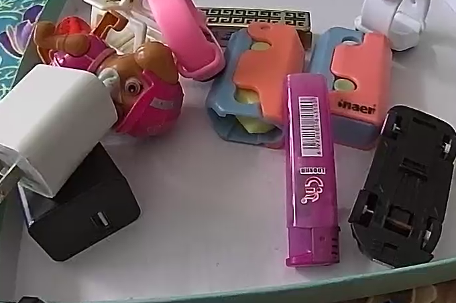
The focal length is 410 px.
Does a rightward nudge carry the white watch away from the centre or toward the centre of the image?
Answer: away from the centre
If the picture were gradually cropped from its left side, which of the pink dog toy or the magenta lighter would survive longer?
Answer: the magenta lighter
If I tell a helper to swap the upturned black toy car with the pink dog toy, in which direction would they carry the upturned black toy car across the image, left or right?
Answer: left
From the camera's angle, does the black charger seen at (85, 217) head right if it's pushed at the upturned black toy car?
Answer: yes
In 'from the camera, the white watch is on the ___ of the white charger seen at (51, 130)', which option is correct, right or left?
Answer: right
